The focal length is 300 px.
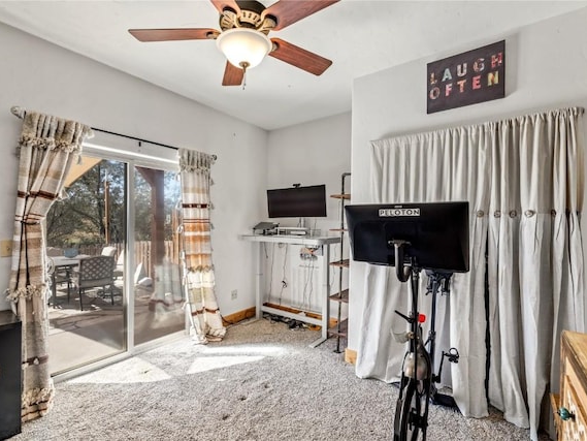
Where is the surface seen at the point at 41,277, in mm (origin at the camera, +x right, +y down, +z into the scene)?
(-1810, 407, 2036)

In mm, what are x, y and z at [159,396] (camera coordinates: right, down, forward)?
(-1013, 1319, 2177)

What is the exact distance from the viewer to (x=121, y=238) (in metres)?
2.75

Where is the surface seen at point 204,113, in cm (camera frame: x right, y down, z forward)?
(-104, -126, 341)

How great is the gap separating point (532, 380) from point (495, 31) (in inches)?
89.8

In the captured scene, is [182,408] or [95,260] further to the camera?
[95,260]

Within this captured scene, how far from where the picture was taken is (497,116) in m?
2.14

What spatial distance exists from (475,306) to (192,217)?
2635mm

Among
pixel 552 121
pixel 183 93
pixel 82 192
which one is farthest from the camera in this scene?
pixel 183 93

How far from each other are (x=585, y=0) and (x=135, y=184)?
355cm

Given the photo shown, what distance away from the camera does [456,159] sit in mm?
2213

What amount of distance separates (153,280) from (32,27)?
2268 mm

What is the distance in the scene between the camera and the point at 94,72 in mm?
2433

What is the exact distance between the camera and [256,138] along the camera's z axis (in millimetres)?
4143

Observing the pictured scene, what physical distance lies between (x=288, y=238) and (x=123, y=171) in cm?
186

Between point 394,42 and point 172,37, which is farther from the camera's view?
point 394,42

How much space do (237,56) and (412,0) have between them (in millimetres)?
1130

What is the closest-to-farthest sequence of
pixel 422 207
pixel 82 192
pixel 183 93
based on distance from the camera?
pixel 422 207, pixel 82 192, pixel 183 93

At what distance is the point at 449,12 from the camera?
1926 mm

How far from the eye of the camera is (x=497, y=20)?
199cm

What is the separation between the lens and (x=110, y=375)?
95.8 inches

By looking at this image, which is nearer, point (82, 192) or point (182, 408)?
point (182, 408)

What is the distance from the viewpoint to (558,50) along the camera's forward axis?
6.38 ft
